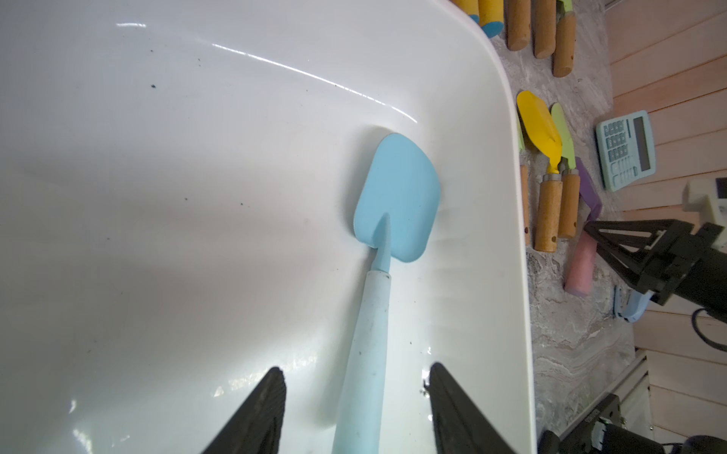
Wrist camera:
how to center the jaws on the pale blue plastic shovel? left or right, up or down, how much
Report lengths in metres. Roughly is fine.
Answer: right: 0.03 metres, up: 0.02 metres
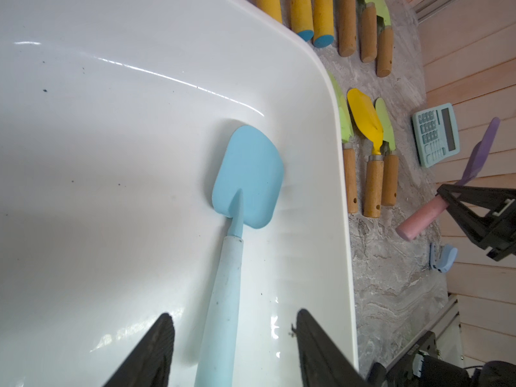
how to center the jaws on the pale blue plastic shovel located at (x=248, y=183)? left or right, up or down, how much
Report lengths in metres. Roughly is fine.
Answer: right: 0.01 metres, up: 0.01 metres
